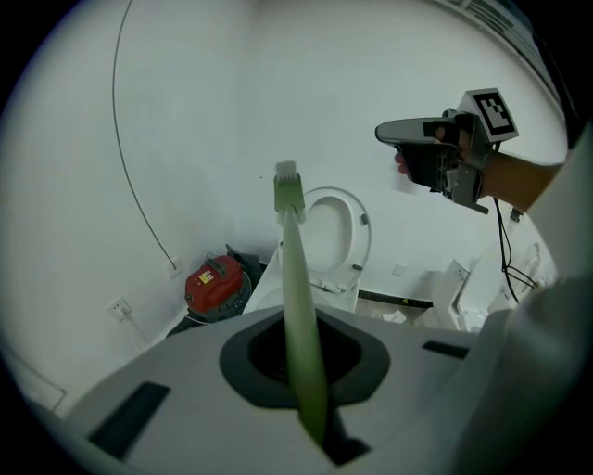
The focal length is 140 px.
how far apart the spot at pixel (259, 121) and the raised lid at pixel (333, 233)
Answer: Taking depth into account, the spot at pixel (259, 121) and the raised lid at pixel (333, 233) are 30.7 inches apart.
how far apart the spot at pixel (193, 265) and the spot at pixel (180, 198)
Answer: Taking depth into account, the spot at pixel (193, 265) and the spot at pixel (180, 198) are 13.9 inches apart.
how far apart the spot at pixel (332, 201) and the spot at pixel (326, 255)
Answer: Taking depth into account, the spot at pixel (332, 201) and the spot at pixel (326, 255) are 8.6 inches apart.
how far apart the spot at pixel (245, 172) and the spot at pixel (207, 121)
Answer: Taking depth into account, the spot at pixel (245, 172) and the spot at pixel (207, 121) are 15.3 inches apart.
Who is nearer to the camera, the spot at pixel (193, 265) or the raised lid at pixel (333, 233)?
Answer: Of the spot at pixel (193, 265) and the raised lid at pixel (333, 233), the one in front from the camera's view is the raised lid at pixel (333, 233).
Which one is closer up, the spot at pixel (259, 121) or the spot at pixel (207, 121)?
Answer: Between the spot at pixel (259, 121) and the spot at pixel (207, 121), the one more in the foreground is the spot at pixel (207, 121).
